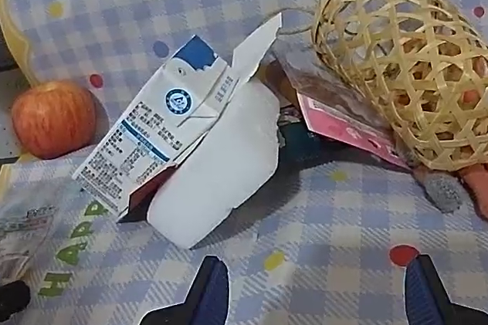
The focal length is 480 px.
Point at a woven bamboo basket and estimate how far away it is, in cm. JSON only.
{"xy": [418, 74], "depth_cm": 22.7}
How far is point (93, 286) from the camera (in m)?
0.234
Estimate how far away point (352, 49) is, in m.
0.270
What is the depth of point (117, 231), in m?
0.273
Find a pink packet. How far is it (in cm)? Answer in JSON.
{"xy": [341, 120], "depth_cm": 27.3}
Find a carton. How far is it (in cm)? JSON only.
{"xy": [164, 136], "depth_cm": 25.3}
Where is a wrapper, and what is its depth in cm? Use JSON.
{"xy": [17, 236], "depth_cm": 29.2}
